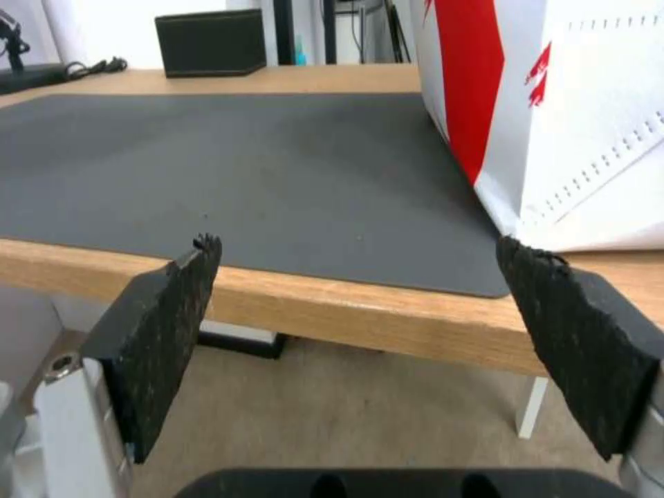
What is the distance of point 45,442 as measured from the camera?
0.06 meters

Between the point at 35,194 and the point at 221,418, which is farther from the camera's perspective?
the point at 221,418

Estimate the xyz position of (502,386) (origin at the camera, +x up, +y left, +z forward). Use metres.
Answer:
(-0.353, -0.580, 1.153)

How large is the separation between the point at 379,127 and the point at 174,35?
0.56 metres

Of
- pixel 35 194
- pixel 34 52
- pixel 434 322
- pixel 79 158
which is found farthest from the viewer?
pixel 34 52

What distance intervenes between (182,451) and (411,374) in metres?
0.79

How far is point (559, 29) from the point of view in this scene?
0.18 meters

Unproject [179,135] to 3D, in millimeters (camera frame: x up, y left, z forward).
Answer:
(117, 211, 457)

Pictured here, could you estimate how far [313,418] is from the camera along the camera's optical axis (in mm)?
1124

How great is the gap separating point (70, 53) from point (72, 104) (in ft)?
1.53

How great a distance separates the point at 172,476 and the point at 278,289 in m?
1.04

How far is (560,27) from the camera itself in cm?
18.1

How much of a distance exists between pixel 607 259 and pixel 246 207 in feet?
0.90

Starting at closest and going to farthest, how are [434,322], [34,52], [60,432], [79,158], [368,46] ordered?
[60,432], [434,322], [79,158], [34,52], [368,46]

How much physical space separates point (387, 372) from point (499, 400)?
373 mm

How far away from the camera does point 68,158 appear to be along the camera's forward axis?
1.369ft

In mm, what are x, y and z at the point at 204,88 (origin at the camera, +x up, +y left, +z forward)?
(243, 259, 670)

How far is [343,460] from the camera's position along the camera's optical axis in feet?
3.35

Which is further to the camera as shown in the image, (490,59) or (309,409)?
(309,409)

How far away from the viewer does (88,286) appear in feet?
0.90

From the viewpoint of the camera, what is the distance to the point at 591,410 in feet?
0.28

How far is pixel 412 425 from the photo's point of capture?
3.555 feet

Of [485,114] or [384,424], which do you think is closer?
[485,114]
